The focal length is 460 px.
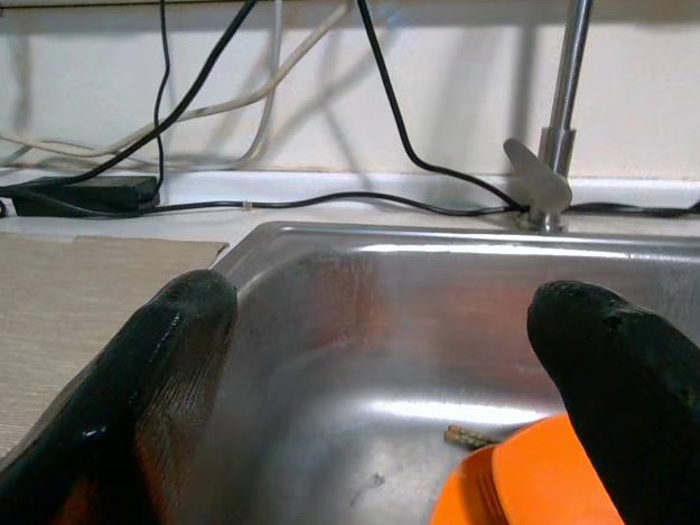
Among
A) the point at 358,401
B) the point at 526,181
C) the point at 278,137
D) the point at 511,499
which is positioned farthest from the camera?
the point at 278,137

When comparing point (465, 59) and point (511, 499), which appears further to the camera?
point (465, 59)

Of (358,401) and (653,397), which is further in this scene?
(358,401)

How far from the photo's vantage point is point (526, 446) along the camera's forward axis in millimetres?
327

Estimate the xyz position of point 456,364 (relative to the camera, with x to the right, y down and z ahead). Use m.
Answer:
(0.100, 0.095, 0.422)

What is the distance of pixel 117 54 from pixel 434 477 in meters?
0.51

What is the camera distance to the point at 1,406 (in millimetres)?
190

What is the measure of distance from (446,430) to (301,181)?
11.37 inches

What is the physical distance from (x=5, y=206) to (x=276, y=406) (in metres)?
0.36

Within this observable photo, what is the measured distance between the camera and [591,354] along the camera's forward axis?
0.266 ft

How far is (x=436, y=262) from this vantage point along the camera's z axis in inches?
15.32

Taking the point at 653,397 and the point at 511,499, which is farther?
the point at 511,499

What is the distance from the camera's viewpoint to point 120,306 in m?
0.28

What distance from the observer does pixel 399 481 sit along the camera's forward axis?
373 mm

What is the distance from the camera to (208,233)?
40.8 centimetres

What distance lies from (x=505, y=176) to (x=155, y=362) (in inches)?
17.65

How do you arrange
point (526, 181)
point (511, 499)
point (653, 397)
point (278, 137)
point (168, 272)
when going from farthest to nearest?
point (278, 137)
point (526, 181)
point (168, 272)
point (511, 499)
point (653, 397)

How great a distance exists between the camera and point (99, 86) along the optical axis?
0.47 m

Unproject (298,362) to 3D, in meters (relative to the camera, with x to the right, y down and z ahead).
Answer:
(-0.043, 0.083, 0.374)

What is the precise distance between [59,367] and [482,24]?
426 millimetres

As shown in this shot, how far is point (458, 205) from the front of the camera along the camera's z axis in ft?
1.50

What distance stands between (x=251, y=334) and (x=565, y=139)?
0.30 m

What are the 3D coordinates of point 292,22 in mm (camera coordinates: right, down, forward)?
(-55, -230, 422)
